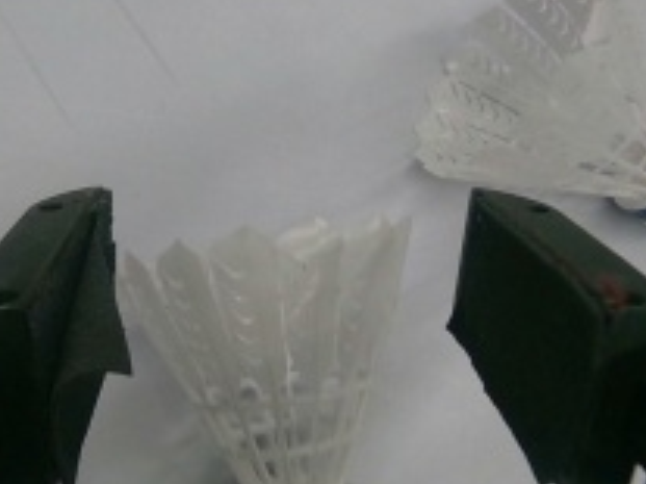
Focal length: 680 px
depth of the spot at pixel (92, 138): 17.7 cm
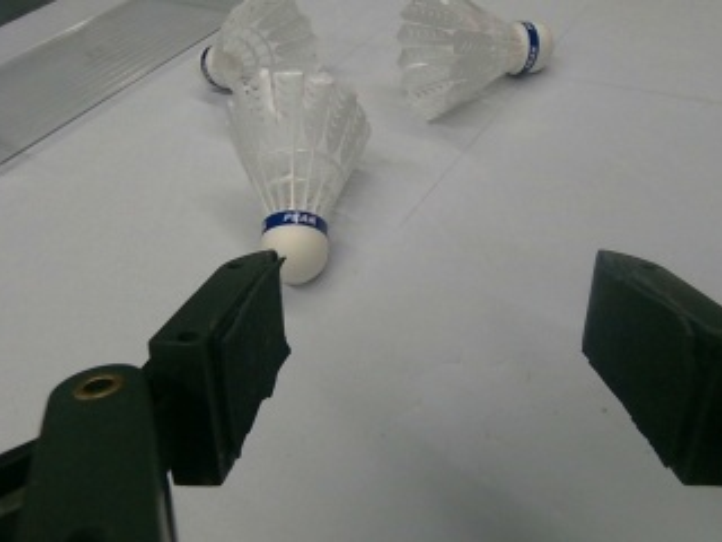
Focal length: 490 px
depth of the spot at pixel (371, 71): 30.2 cm
